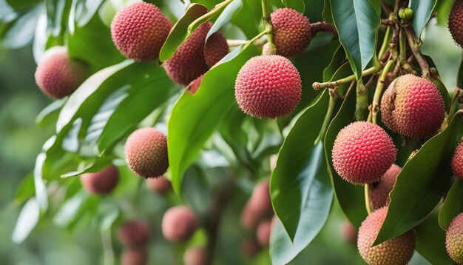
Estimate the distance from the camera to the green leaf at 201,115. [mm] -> 572 millimeters.
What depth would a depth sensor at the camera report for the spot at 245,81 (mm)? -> 504 millimeters.
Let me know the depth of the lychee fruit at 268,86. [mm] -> 502 millimeters.
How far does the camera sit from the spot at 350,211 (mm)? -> 570 millimeters.
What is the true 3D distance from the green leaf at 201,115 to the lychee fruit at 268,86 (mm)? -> 78 millimeters.
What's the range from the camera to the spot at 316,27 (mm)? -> 548 millimeters.
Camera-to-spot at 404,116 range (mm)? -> 499 millimeters.
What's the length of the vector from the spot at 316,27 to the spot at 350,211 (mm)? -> 103 millimeters.
